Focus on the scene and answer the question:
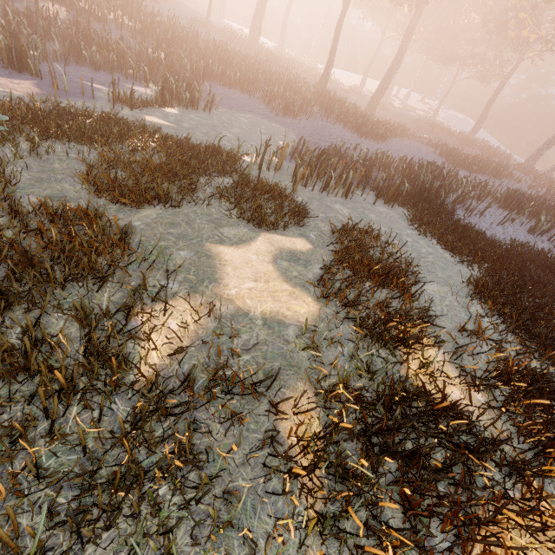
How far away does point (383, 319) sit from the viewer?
4.71 metres

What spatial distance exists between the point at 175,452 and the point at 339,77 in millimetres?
79335

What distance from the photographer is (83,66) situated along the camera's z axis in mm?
14336

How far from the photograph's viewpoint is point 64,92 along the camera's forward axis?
1038 cm

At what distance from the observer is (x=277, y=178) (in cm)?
988

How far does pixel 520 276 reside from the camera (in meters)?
8.12

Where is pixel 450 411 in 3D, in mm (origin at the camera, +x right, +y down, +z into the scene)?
(2346, 1817, 3764)

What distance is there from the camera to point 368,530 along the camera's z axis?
279cm

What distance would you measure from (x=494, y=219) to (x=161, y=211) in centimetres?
1471

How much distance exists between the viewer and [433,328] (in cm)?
565

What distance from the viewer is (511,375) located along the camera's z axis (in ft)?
16.1

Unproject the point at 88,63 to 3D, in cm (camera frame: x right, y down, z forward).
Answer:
(-984, -1110, 1441)

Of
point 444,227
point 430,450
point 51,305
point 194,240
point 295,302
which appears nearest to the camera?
point 430,450

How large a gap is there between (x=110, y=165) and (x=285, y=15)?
60.1 m

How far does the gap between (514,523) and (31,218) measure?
7957 millimetres

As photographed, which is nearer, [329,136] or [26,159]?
[26,159]

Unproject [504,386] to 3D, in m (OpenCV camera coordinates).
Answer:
(3.61, 1.73, 4.42)

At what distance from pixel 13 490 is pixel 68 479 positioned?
454mm

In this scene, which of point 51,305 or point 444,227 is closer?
point 51,305

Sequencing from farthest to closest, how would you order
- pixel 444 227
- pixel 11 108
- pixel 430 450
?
pixel 444 227 → pixel 11 108 → pixel 430 450

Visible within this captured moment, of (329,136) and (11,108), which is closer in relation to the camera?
(11,108)

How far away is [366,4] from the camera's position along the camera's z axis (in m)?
42.1

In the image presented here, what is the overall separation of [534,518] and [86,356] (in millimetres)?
5611
